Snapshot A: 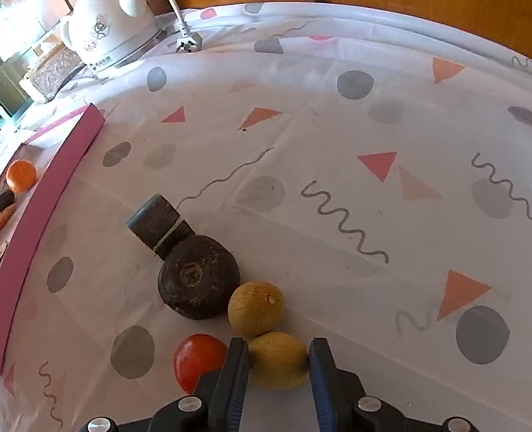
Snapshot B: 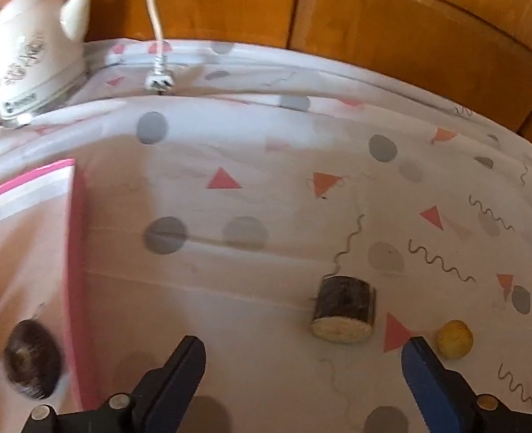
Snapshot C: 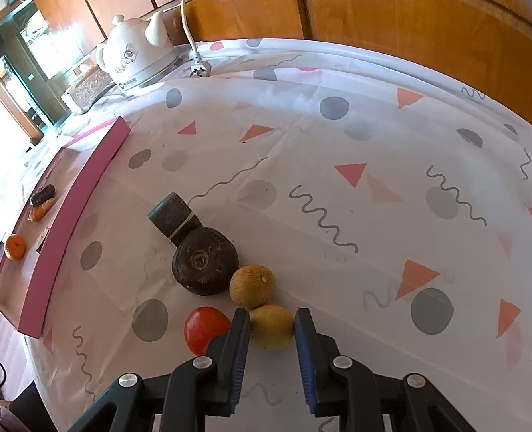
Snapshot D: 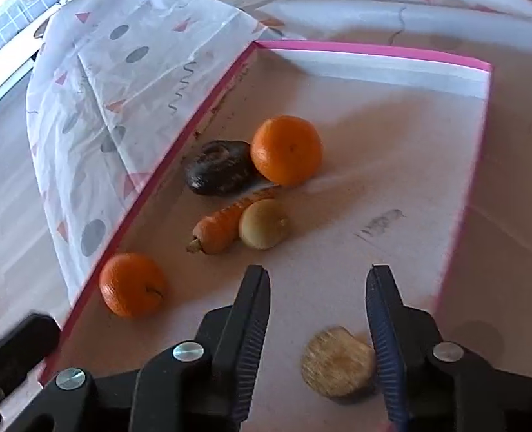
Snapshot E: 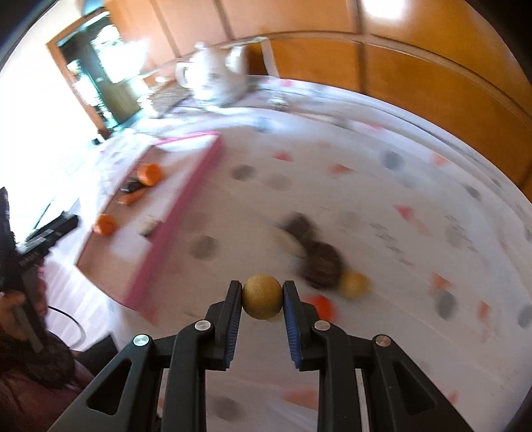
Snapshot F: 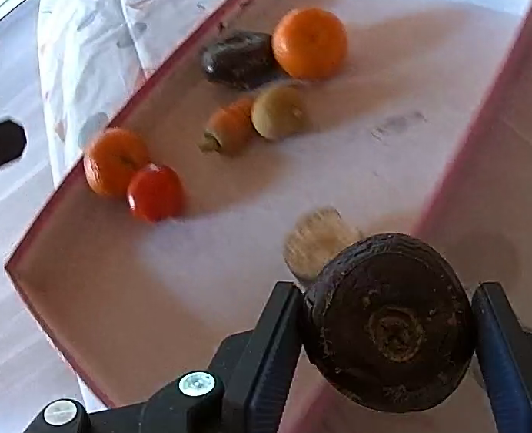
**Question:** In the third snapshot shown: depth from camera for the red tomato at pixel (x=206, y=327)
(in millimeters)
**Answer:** 120 mm

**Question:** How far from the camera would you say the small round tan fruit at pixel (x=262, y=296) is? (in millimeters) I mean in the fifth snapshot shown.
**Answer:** 108 mm

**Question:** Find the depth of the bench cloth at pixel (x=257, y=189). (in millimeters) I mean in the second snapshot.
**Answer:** 234 mm

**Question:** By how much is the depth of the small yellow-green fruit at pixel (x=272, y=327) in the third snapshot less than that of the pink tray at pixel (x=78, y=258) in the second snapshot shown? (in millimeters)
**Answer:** 52 mm

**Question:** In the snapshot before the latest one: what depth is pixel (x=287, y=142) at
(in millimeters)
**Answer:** 299 mm

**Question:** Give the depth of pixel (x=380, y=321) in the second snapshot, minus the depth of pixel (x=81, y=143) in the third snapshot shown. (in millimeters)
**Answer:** -148 mm

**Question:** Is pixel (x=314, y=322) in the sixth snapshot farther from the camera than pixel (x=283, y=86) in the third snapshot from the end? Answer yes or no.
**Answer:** no

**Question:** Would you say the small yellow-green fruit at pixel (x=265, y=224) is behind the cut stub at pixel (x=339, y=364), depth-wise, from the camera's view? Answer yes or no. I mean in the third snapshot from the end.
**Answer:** yes

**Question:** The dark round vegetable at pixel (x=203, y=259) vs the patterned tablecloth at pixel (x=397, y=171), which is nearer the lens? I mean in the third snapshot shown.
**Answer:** the dark round vegetable

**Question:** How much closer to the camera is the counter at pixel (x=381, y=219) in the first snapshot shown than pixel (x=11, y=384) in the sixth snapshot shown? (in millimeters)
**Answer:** 789 mm

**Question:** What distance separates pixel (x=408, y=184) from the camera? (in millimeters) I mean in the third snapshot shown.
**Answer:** 171 mm

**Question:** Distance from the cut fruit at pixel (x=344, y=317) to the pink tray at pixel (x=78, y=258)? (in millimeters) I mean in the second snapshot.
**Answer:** 164 mm

